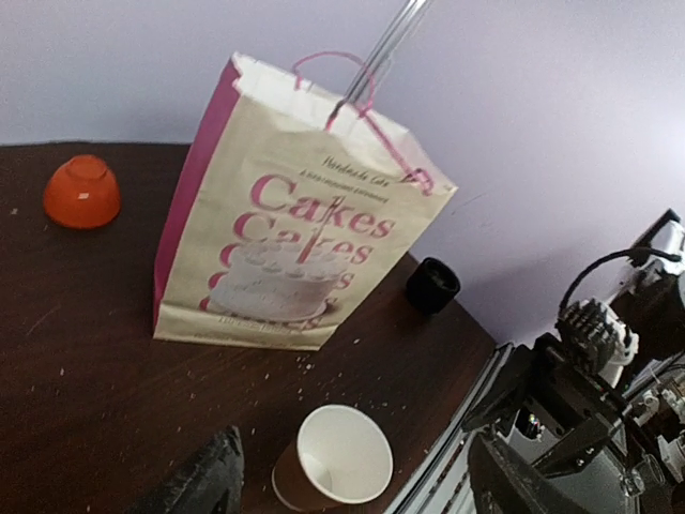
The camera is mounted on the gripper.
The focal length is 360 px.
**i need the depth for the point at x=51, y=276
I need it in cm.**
29.9

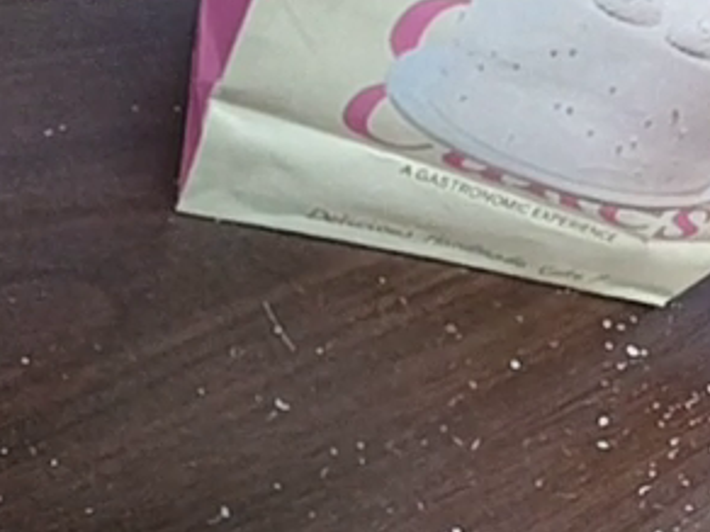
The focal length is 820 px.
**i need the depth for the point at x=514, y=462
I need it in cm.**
27.1

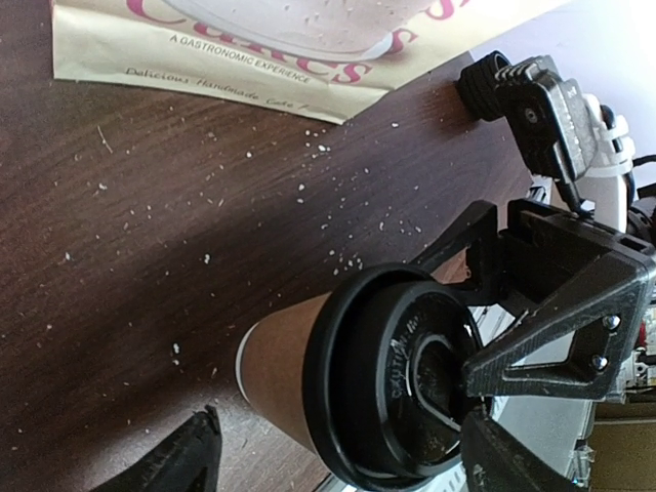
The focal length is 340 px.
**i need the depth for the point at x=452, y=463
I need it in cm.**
10.4

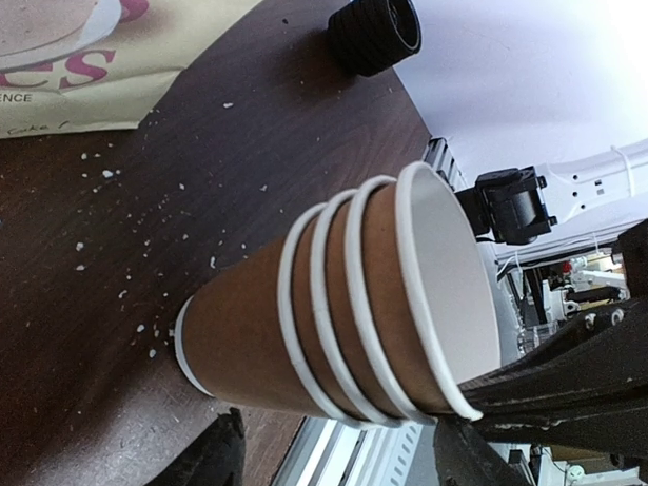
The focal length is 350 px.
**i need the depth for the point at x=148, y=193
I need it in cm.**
17.1

